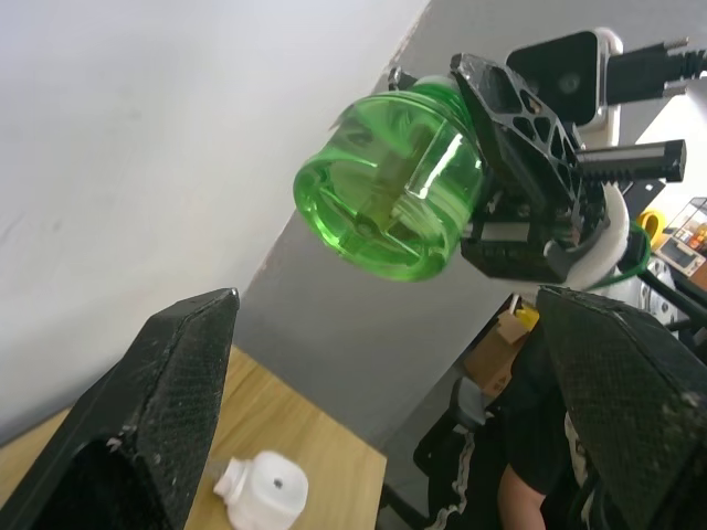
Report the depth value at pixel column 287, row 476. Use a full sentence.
Pixel column 287, row 476 is at a depth of 39.0 cm.
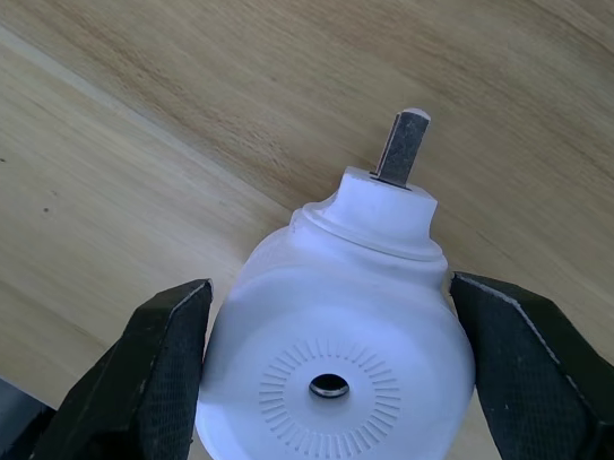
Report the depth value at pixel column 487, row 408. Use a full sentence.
Pixel column 487, row 408 is at a depth of 9.0 cm.
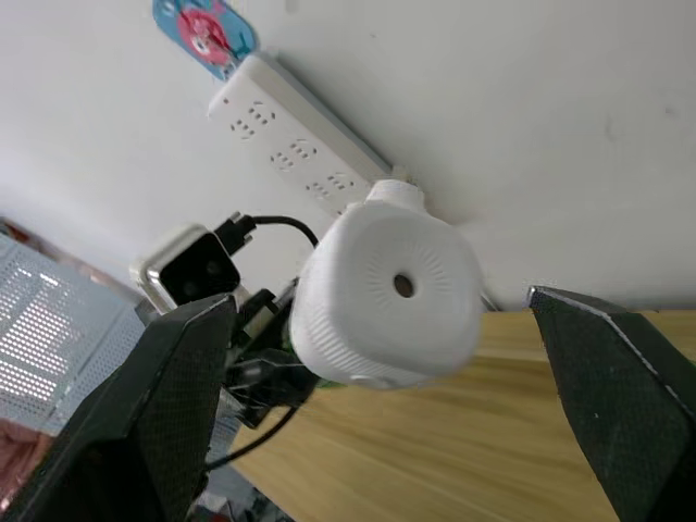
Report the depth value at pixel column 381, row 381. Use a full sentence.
Pixel column 381, row 381 is at a depth of 11.7 cm.
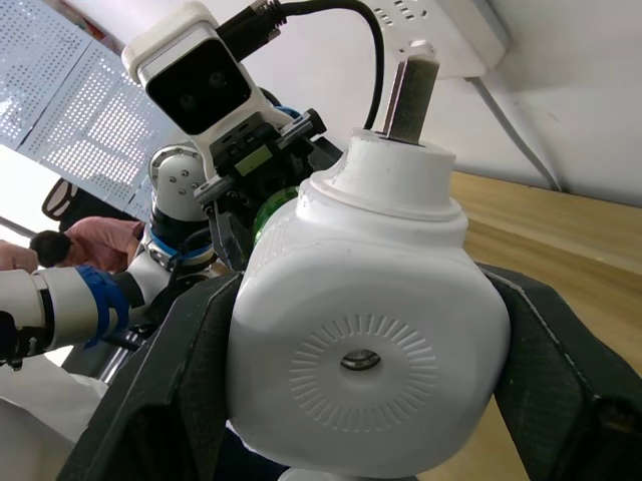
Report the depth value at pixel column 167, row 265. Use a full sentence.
Pixel column 167, row 265 is at a depth of 34.4 cm.
